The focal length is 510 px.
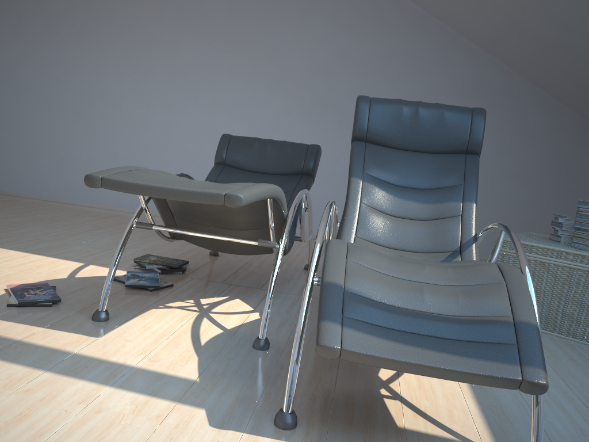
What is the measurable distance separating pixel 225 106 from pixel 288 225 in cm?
329

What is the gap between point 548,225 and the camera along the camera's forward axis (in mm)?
5102

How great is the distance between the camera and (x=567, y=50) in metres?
3.85

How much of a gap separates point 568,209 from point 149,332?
4415 millimetres

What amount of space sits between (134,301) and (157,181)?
91 centimetres

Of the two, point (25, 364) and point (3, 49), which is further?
point (3, 49)

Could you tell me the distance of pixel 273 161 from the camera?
11.8ft

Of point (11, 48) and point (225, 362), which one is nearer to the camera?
point (225, 362)

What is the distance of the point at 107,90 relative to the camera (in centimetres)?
564

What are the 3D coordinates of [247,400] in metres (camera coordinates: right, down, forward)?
(-0.16, 0.62, 1.76)

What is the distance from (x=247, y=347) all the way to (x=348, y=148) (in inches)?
135

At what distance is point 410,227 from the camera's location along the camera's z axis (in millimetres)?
2632

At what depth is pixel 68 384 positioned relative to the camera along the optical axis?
172cm

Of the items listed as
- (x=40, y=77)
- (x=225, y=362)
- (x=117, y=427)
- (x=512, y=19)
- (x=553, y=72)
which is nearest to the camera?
(x=117, y=427)

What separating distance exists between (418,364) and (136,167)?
1.51m

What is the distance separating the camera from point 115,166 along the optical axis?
572cm

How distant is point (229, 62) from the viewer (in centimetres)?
541

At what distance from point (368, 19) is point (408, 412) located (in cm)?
432

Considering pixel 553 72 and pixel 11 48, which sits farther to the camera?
pixel 11 48

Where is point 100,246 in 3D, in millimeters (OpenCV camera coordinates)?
(-1475, 190, 3876)

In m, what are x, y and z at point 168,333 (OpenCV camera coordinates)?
(-0.56, 0.50, 2.28)

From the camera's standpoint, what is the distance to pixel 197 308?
2.68 metres

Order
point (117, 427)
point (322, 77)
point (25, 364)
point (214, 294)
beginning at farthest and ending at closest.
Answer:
1. point (322, 77)
2. point (214, 294)
3. point (25, 364)
4. point (117, 427)
